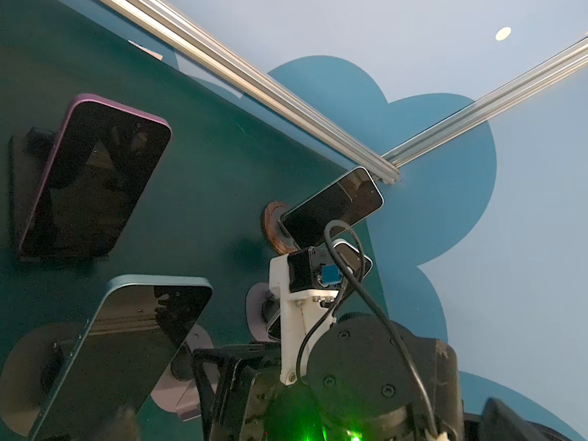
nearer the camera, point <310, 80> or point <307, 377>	point <307, 377>
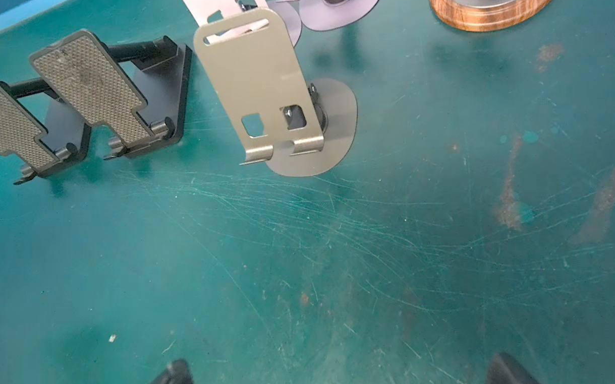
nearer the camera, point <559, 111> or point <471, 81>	point <559, 111>
